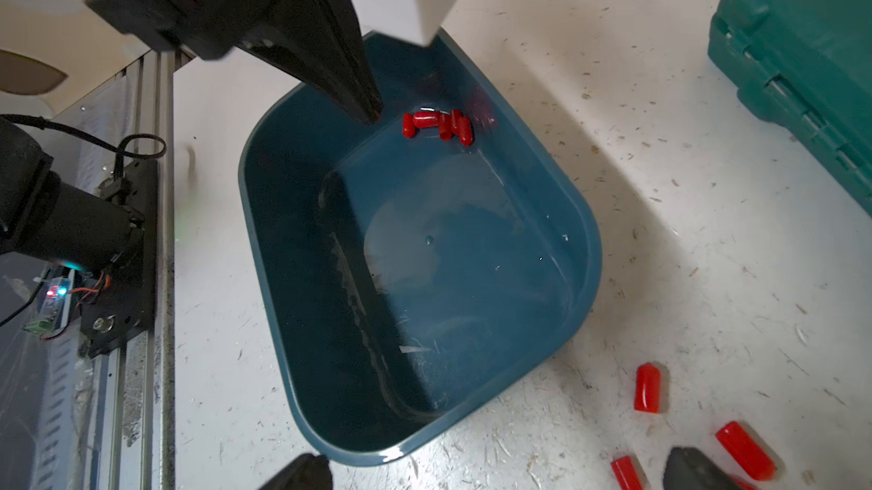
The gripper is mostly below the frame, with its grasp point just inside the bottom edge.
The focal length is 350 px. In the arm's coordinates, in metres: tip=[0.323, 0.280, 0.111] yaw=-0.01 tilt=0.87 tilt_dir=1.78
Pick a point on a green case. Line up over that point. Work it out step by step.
Green case: at (861, 129)
Going straight down, the gripper lands at: (539, 451)
Gap right in the image ~ 0.161 m
Gap up in the image ~ 0.133 m
Image right, in the arm's axes = (cos(yaw), sin(yaw)) = (cos(-0.01), sin(-0.01)) = (1.000, -0.010)
Image up, in the arm's axes = (-sin(yaw), cos(yaw)) = (0.010, 1.000)
Move = gap right * image right + gap up * image up = 0.161 * (1.000, -0.010) + 0.133 * (0.010, 1.000) = (0.162, 0.131) m
Target = tip + move = (0.323, 0.280) + (0.162, 0.131) = (0.485, 0.411) m
Length of the move = sqrt(0.162**2 + 0.131**2) = 0.208 m
Already lined up (within 0.02 m)? 0.208 >= 0.02, so no
